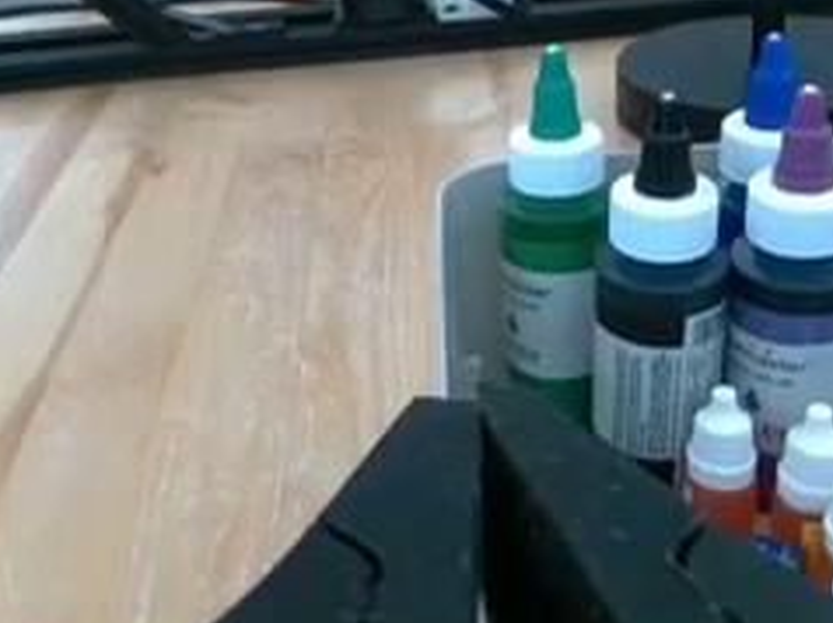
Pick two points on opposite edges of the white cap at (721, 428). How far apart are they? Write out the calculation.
Real span ≈ 2.6 cm
Edge pixels: (721, 386), (721, 488)
Apparent span = 488 − 386 = 102 px
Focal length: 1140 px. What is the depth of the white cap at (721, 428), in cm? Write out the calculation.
Distance = focal length × real span ÷ apparent span = 1140 × 2.6 ÷ 102 = 29.1 cm
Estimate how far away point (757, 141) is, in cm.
30.7
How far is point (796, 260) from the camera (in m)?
0.281
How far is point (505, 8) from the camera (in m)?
0.707
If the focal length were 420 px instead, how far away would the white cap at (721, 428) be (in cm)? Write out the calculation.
Distance = focal length × real span ÷ apparent span = 420 × 2.6 ÷ 102 = 10.7 cm
